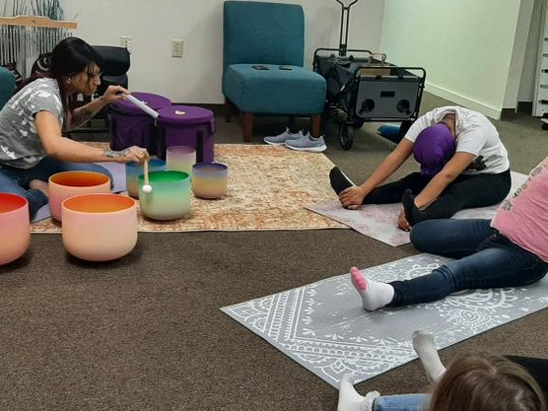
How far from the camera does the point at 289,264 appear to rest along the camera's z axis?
7.94ft

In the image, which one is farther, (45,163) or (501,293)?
(45,163)

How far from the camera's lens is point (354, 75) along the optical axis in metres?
4.15

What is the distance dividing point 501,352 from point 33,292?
135 cm

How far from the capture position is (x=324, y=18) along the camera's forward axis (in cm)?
492

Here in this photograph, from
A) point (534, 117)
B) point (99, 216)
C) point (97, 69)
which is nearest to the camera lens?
point (99, 216)

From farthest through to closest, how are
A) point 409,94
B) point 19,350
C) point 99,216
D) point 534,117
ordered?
point 534,117
point 409,94
point 99,216
point 19,350

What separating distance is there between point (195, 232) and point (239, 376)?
100cm

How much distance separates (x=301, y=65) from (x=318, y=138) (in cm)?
80

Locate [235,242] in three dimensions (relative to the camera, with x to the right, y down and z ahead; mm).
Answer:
(-141, 137, 2585)

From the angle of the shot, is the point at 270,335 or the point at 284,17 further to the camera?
the point at 284,17

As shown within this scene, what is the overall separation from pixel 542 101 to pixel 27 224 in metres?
4.63

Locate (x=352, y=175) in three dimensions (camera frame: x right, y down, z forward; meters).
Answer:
(0.40, -0.15, 3.64)

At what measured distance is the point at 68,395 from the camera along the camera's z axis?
1.62 metres

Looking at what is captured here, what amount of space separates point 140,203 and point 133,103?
2.10 feet

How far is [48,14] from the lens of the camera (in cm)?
444

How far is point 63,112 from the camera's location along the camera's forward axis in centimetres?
269

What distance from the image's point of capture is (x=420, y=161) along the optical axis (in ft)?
9.38

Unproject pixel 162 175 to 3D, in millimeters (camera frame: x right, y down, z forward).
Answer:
(-440, -117, 2805)

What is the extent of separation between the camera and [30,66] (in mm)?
4492

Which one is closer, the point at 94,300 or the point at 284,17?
the point at 94,300

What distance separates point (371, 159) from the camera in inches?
158

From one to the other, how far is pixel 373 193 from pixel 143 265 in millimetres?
1124
